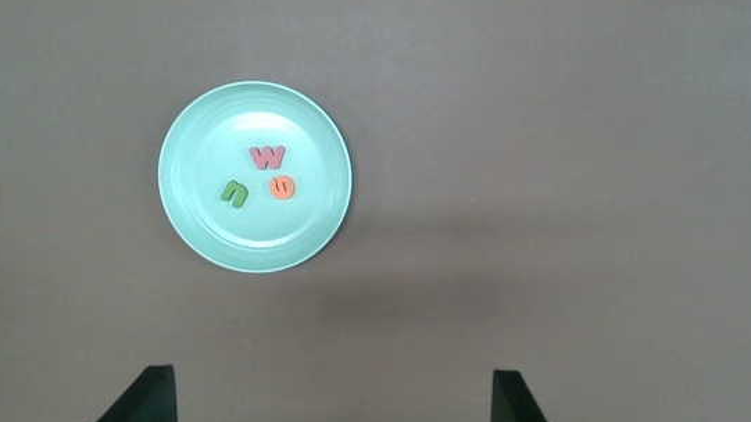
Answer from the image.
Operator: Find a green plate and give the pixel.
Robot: <196, 211>
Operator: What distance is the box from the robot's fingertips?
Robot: No box in view.
